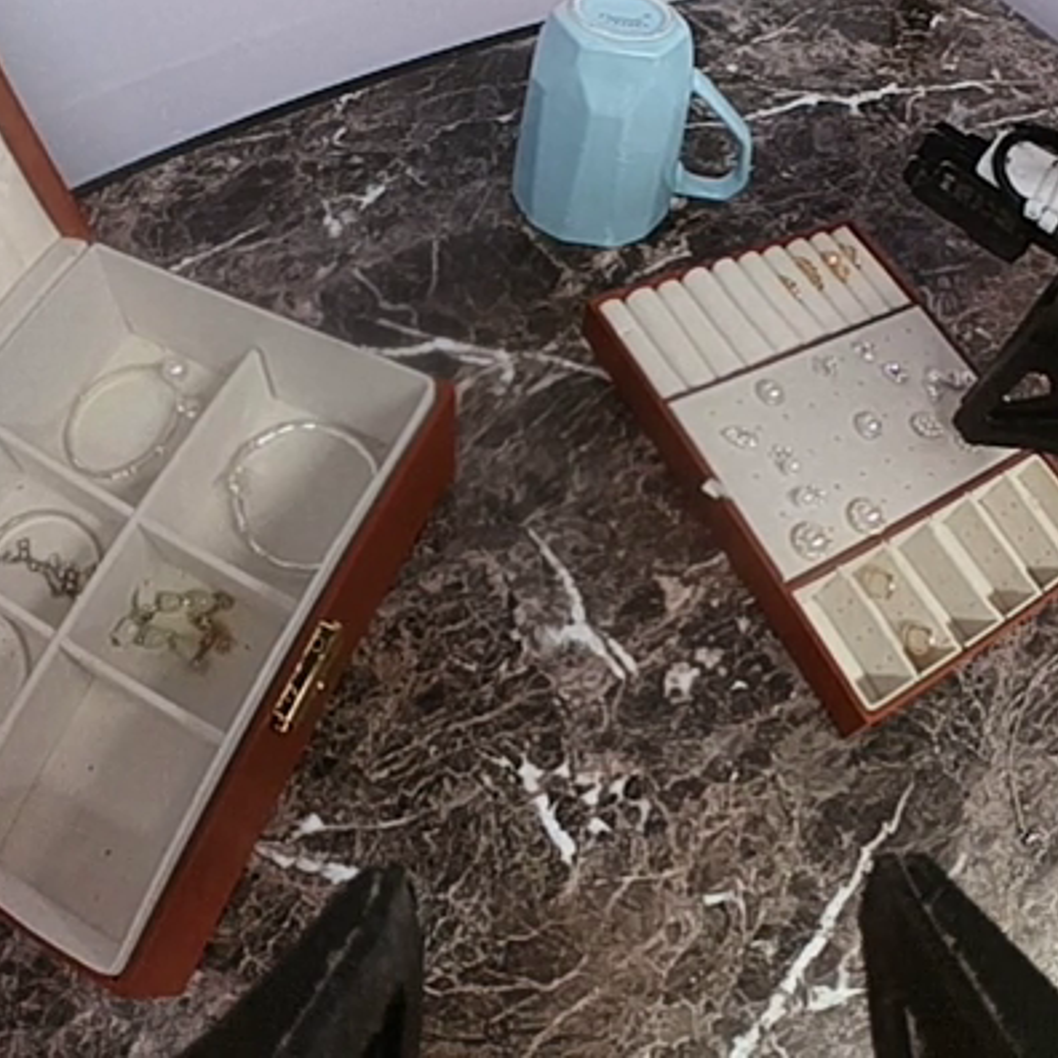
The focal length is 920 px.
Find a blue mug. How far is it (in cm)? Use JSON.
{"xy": [613, 81], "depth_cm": 37.6}
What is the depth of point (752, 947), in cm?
27.9
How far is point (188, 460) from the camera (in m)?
0.32
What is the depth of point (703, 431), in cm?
36.7
